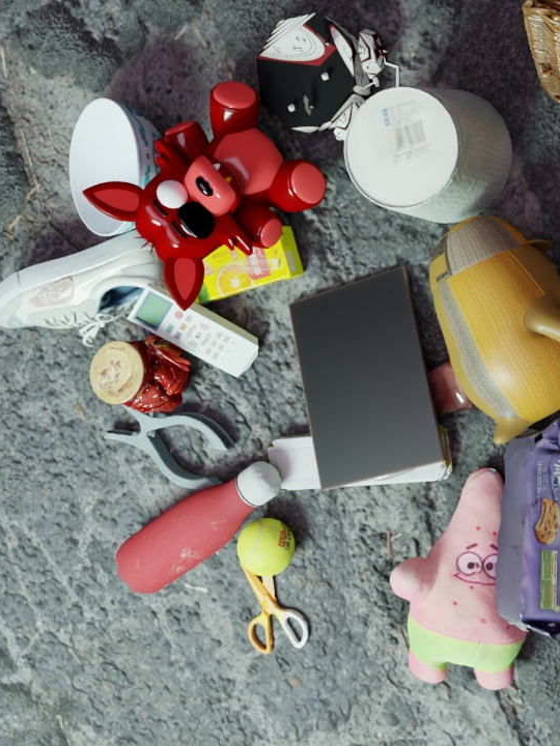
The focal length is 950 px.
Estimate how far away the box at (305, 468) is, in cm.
104.4
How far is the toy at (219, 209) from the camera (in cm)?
95.8
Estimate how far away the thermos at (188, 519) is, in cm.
109.2
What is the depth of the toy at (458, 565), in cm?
98.9
